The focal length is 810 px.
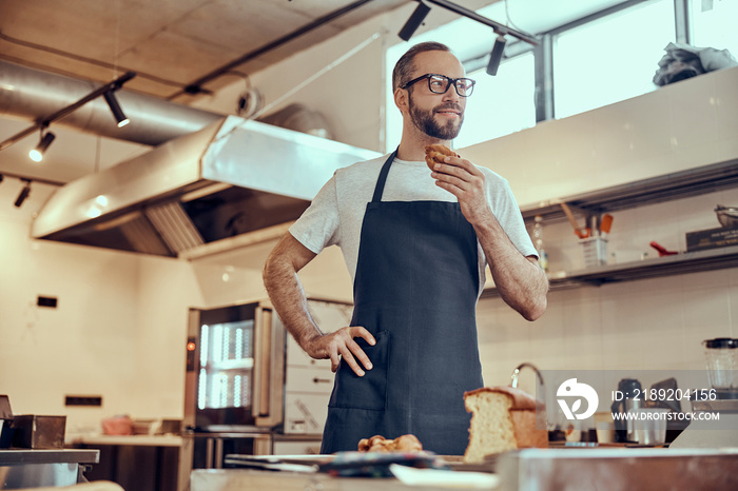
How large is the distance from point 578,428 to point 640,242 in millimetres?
923

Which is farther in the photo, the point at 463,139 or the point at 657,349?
the point at 463,139

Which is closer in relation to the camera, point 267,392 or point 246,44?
point 267,392

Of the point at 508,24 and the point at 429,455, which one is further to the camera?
the point at 508,24

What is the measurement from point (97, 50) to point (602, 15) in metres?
3.52

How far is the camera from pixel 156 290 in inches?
264

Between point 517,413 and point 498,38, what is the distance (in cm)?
299

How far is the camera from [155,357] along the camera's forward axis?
6.59 meters

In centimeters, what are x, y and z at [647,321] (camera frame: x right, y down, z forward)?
(129, 35, 376)

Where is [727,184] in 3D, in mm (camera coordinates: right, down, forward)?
(1554, -262, 3523)

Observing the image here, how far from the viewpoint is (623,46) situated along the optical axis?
4.20m

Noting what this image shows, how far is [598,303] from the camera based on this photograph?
13.0ft

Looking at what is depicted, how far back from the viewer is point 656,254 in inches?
148

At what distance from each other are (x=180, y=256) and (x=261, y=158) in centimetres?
194

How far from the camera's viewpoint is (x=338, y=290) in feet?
17.0

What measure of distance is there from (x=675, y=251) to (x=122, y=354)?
4705 millimetres

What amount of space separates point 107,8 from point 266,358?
248 centimetres

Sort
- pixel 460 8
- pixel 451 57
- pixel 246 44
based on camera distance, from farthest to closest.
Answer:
pixel 246 44
pixel 460 8
pixel 451 57

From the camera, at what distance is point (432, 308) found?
164 centimetres

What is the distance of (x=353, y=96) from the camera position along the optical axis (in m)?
5.42

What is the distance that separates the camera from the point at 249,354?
15.7ft

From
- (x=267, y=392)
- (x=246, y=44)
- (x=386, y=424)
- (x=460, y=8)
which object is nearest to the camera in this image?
(x=386, y=424)

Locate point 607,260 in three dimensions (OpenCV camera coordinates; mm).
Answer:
(1140, 73, 3887)
